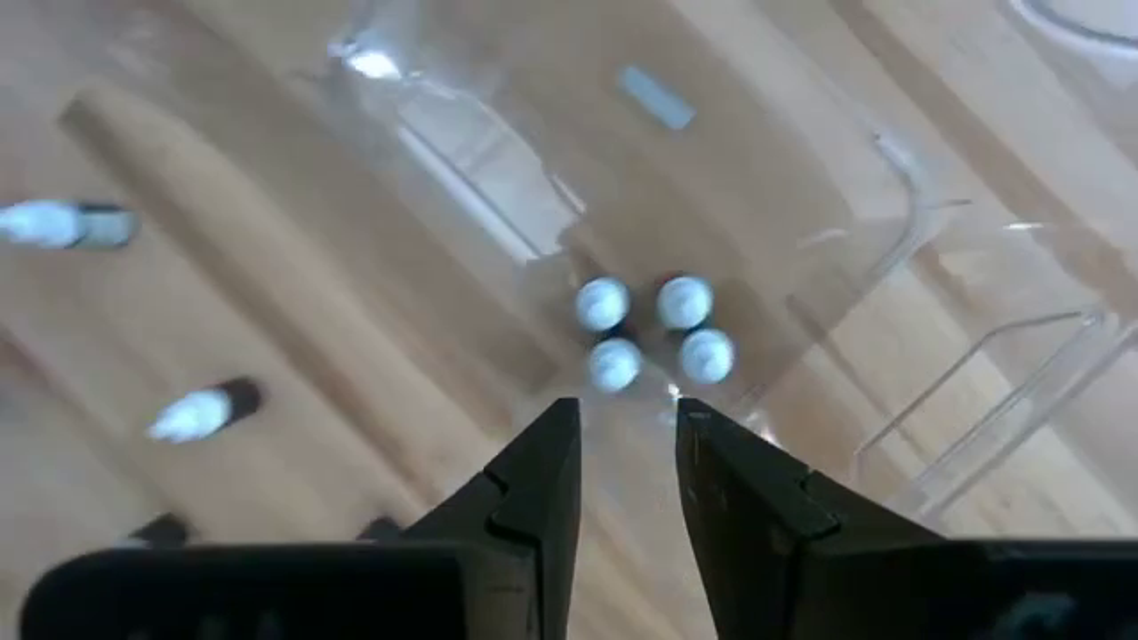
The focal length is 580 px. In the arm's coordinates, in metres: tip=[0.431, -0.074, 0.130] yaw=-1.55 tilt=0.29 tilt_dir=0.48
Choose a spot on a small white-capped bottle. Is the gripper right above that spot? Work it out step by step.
Small white-capped bottle: at (708, 347)
Going straight down, the gripper lands at: (647, 335)
Offset right in the picture ≈ 0.021 m
Offset up in the picture ≈ 0.001 m
Picture right, in the arm's axes = (cos(yaw), sin(yaw)) = (cos(-1.55), sin(-1.55)) = (0.021, -1.000)
Picture up, in the arm's axes = (-sin(yaw), cos(yaw)) = (1.000, 0.021)
Move = offset right * picture right + offset up * picture up = 0.021 * (0.021, -1.000) + 0.001 * (1.000, 0.021) = (0.001, -0.021) m
Goal = tip + move = (0.431, -0.074) + (0.001, -0.021) = (0.432, -0.095) m
Length of the move = sqrt(0.001^2 + (-0.021)^2) = 0.021 m
Lined up (within 0.02 m)? 0.021 >= 0.02, so no
